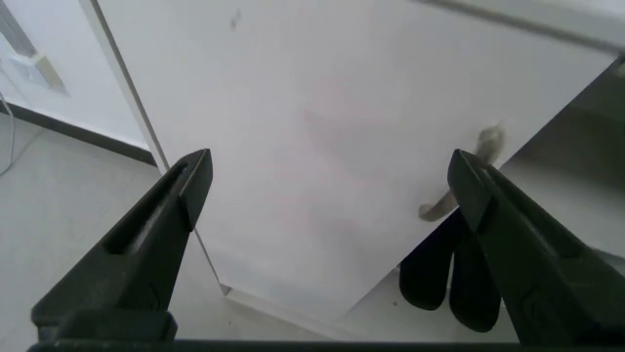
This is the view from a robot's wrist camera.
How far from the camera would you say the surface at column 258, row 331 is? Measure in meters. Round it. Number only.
0.65
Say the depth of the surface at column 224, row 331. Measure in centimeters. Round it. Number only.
66
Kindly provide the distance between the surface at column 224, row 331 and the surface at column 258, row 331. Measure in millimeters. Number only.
71
